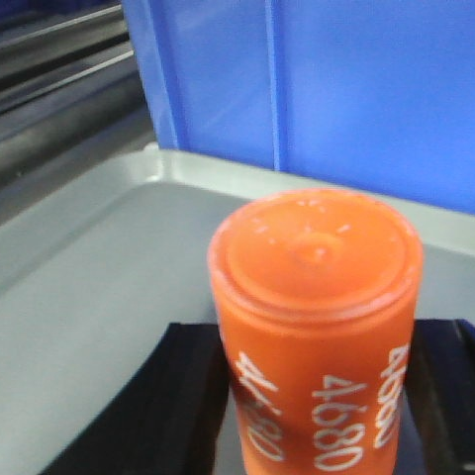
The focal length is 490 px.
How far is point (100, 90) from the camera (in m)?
0.35
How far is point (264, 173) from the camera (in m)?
0.27
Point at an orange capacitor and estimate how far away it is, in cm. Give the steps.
Pixel: (317, 267)
Edges: (221, 332), (411, 332)
Size in the image = 411 - 221 = 190 px
Real size ~ 3.6 cm
Distance = focal length * real size / size in the image = 490 * 3.6 / 190 = 9.3 cm
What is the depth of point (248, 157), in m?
0.28
